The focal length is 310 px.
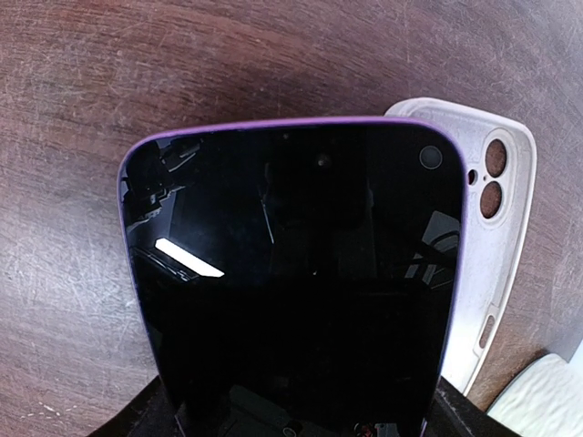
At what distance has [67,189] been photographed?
0.249 feet

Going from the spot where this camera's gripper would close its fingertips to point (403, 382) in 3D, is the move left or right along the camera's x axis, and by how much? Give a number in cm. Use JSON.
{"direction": "right", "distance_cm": 2.5}

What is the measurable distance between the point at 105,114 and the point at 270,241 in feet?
0.20

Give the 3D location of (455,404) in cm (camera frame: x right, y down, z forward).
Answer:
(3.9, 4.6, 5.9)

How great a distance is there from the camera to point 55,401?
0.09 m

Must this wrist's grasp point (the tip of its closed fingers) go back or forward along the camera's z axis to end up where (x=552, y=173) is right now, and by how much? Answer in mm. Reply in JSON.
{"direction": "forward", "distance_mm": 32}

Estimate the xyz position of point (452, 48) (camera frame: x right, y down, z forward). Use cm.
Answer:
(5.8, -6.2, 9.3)

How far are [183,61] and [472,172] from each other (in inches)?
4.27

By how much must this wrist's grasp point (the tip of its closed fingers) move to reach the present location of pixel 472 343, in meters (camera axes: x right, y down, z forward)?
(0.088, 0.010, 0.038)

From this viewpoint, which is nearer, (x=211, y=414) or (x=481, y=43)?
(x=211, y=414)

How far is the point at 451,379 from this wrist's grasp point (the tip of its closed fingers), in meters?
0.10

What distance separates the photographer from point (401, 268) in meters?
0.06

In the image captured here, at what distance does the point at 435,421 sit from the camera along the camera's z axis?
5.8 cm

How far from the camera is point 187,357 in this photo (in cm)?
6.7

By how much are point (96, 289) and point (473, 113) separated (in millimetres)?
146

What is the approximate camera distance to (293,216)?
6.1 cm

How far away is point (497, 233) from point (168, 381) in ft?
0.44

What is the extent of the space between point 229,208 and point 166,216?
0.01m

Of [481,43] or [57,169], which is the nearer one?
[57,169]

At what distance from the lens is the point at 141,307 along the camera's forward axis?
0.07 meters

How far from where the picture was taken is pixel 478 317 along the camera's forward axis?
0.12 metres

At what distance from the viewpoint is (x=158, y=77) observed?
0.07m

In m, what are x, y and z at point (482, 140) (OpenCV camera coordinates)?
(0.072, -0.029, 0.102)

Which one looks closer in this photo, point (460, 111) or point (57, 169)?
point (57, 169)
